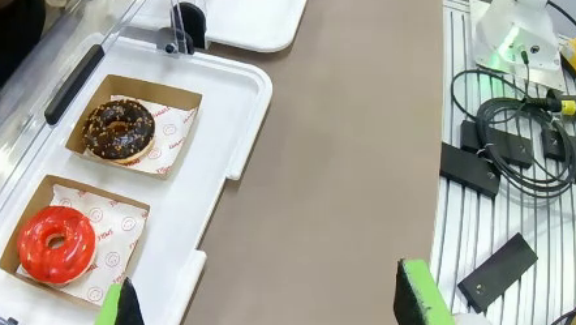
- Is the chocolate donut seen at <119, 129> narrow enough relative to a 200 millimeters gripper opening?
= Yes.
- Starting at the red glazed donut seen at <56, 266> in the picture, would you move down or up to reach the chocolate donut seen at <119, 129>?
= up
